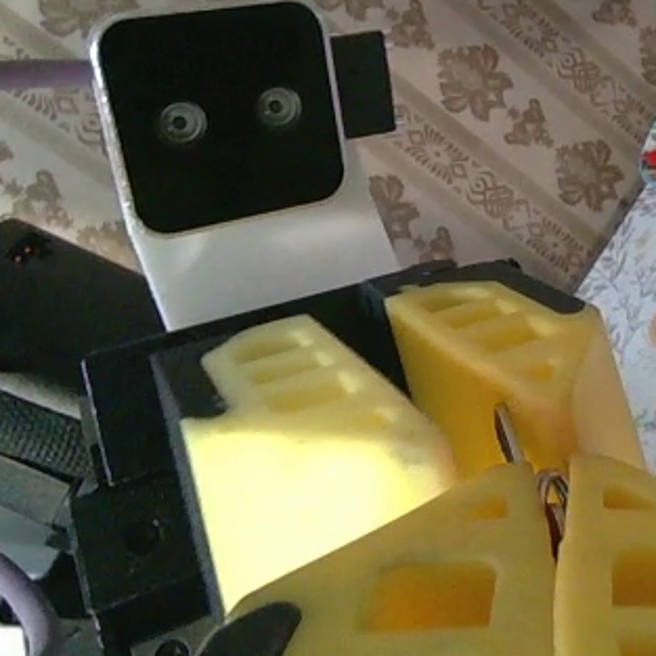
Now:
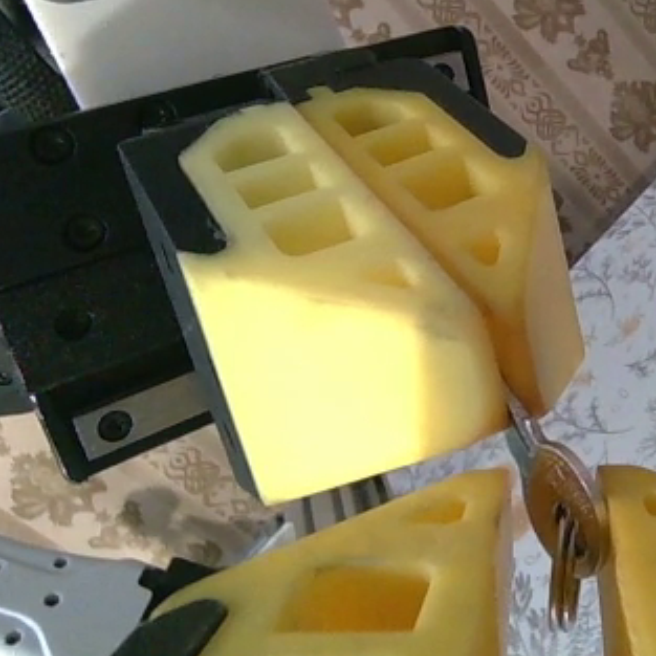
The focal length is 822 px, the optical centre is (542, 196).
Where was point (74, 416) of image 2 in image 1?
moved
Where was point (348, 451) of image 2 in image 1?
moved
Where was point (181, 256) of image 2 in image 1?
moved
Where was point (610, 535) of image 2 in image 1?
on the gripper
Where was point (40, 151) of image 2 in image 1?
moved
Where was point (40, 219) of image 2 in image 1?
moved
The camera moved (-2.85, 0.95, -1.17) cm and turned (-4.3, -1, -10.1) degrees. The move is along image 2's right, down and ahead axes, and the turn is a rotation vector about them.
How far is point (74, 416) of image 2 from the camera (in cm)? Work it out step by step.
In image 1: it moved, so can't triangulate
Depth ≈ 14.2 cm
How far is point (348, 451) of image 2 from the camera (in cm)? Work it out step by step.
In image 1: it moved, so can't triangulate
Depth ≈ 9.4 cm
